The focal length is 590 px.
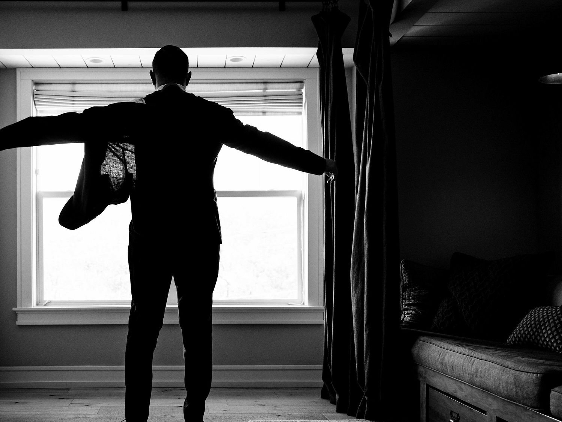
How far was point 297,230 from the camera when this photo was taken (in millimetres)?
4110

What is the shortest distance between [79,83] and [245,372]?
225 centimetres

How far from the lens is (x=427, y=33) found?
3.51 m

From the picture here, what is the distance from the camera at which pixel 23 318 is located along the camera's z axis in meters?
3.92

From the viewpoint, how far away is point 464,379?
2.29 meters

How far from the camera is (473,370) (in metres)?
2.22

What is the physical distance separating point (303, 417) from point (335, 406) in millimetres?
301

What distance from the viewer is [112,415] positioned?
3.08 meters

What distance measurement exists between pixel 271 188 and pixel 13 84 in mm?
1871

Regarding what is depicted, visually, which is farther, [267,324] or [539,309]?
[267,324]

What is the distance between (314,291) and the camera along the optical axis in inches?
157

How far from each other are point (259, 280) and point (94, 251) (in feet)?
3.78

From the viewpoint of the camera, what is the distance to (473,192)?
3.71 metres

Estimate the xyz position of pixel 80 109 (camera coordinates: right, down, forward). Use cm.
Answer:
(-138, -69, 412)

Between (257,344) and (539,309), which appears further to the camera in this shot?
(257,344)

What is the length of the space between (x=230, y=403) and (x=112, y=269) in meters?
1.33

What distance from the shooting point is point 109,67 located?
160 inches

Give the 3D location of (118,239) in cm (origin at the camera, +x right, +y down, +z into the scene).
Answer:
(-112, 20, 411)

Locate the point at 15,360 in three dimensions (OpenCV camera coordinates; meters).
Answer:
(-1.75, 0.98, 3.92)

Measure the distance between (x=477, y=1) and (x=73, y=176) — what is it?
2.82 metres

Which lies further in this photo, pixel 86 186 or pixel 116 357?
pixel 116 357
